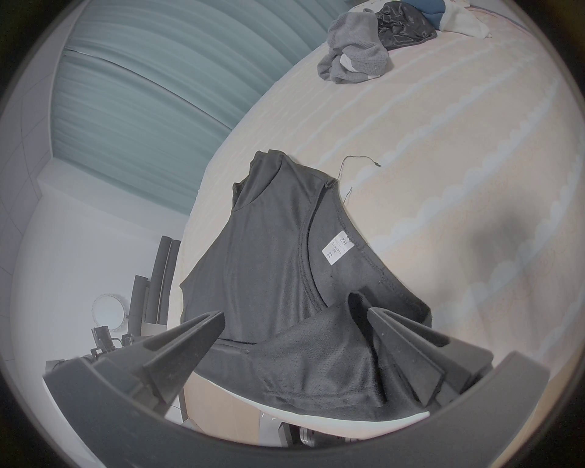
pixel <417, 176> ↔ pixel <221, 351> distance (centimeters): 37
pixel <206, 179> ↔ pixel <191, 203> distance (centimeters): 144
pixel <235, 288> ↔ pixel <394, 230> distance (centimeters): 25
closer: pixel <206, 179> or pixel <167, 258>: pixel <206, 179>
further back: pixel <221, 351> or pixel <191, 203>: pixel <191, 203>
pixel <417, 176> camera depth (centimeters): 12
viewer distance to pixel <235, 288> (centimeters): 26
